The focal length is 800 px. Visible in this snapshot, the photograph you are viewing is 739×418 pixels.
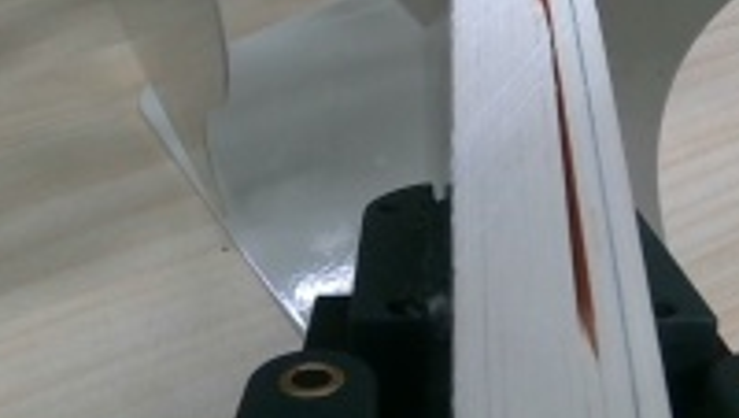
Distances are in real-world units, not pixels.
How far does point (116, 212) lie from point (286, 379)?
0.487 feet

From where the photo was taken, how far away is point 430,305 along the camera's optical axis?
0.277 feet

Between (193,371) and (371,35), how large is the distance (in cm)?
11.5

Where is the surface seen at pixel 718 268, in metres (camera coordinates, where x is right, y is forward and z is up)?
(0.093, 0.207, -0.016)

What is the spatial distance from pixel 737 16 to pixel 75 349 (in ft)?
0.736

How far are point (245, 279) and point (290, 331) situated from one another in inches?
0.71

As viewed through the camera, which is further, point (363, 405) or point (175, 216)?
point (175, 216)

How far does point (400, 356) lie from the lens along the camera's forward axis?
8.3 centimetres

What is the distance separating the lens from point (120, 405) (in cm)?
18.5

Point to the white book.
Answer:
[548,216]

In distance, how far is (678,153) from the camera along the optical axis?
0.228 metres

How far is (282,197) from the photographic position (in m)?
0.215

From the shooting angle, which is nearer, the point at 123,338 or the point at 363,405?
the point at 363,405

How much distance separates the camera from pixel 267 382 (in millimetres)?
75

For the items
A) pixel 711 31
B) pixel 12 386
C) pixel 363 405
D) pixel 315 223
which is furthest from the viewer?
pixel 711 31

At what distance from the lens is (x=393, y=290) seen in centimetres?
8.8

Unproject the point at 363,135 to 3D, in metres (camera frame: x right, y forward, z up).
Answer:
(-0.001, 0.227, 0.021)

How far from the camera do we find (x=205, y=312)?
0.197 metres
